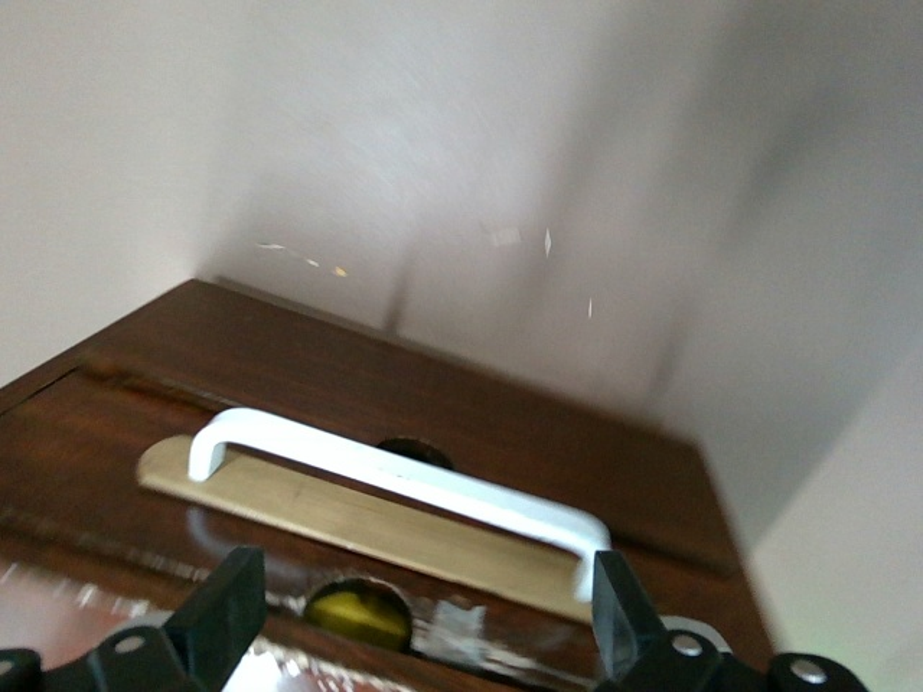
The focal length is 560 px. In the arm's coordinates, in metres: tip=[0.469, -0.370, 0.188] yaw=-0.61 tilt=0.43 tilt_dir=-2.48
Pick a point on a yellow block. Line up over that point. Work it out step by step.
Yellow block: at (351, 613)
Spot straight below the gripper: (451, 474)
Offset right in the image ≈ -0.029 m
Offset up in the image ≈ -0.030 m
Image right, in the arm's axes = (cos(yaw), sin(yaw)) = (cos(-0.61), sin(-0.61)) = (0.820, -0.573)
Image up, in the arm's axes = (-sin(yaw), cos(yaw)) = (0.573, 0.820)
Move = offset right * image right + offset up * image up = -0.029 * (0.820, -0.573) + (-0.030) * (0.573, 0.820) = (-0.041, -0.008) m
New position = tip + move = (0.469, -0.370) + (-0.041, -0.008) = (0.428, -0.378) m
Distance to move = sqrt((-0.041)^2 + (-0.008)^2) = 0.042 m
Already lined up (within 0.02 m)? 0.042 >= 0.02, so no
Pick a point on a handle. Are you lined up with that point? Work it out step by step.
Handle: at (404, 476)
Spot straight below the gripper: (451, 474)
Offset right in the image ≈ -0.016 m
Offset up in the image ≈ 0.001 m
Image right, in the arm's axes = (cos(yaw), sin(yaw)) = (cos(-0.61), sin(-0.61)) = (0.820, -0.573)
Image up, in the arm's axes = (-sin(yaw), cos(yaw)) = (0.573, 0.820)
Move = offset right * image right + offset up * image up = -0.016 * (0.820, -0.573) + 0.001 * (0.573, 0.820) = (-0.013, 0.010) m
New position = tip + move = (0.469, -0.370) + (-0.013, 0.010) = (0.456, -0.360) m
Distance to move = sqrt((-0.013)^2 + 0.010^2) = 0.016 m
Lined up (within 0.02 m)? 0.016 < 0.02, so yes
